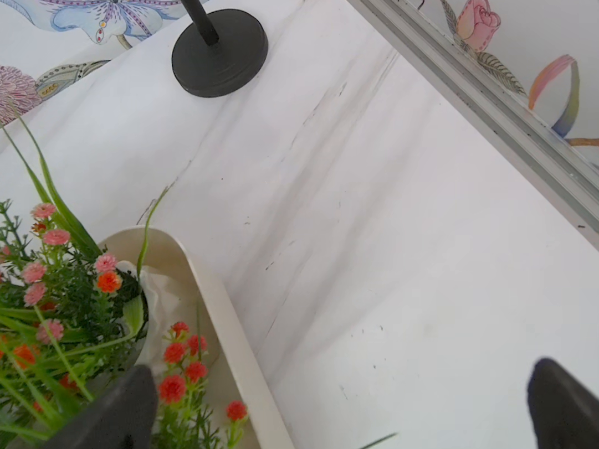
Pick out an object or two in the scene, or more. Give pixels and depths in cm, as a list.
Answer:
- black round-based stand (219, 58): 40.0 cm

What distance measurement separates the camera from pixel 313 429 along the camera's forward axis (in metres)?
0.278

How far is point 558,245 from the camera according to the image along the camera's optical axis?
269mm

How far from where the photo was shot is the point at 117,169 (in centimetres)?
40.8

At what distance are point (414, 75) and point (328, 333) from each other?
241 millimetres

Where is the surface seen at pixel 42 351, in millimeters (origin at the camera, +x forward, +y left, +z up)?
(189, 115, -53)

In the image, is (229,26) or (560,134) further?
(229,26)

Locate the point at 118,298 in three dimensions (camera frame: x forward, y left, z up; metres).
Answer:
(0.224, 0.099, -0.037)

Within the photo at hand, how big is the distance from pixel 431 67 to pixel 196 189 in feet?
0.880

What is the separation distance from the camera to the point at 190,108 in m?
0.410

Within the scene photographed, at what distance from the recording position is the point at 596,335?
24.5cm

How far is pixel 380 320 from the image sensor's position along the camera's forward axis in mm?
288

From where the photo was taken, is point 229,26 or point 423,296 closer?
point 423,296

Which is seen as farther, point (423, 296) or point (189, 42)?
point (189, 42)

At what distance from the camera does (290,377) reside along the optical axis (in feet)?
0.964

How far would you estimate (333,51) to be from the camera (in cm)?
38.6

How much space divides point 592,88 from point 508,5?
0.100 m

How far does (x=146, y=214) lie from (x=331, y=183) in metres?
0.182
